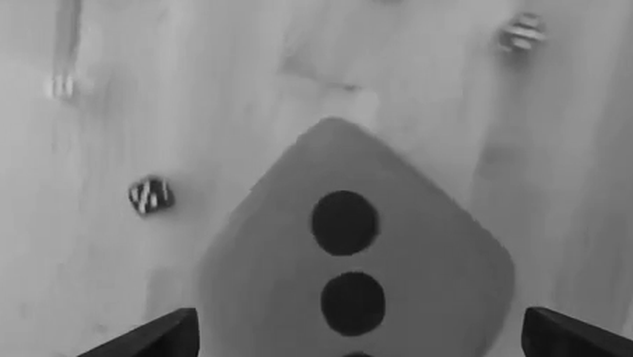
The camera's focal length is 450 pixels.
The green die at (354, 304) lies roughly 7mm from the fingertips.
